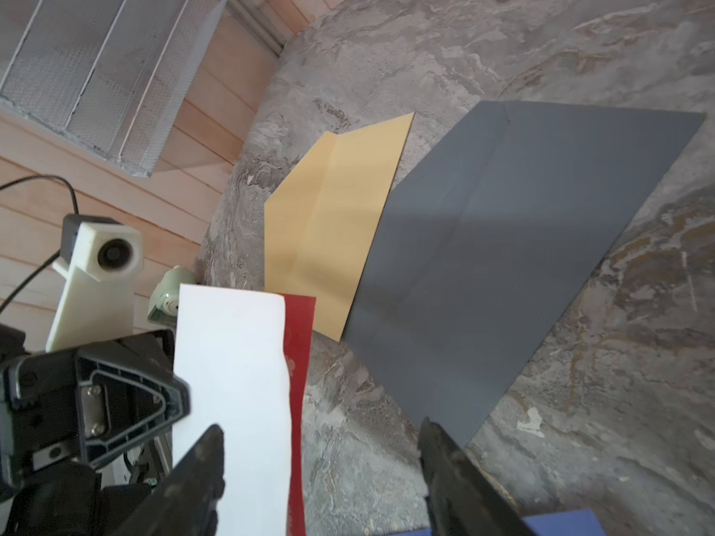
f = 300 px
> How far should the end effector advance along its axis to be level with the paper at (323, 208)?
28.8 centimeters
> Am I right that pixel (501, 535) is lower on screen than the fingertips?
yes
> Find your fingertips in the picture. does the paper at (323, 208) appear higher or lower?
higher
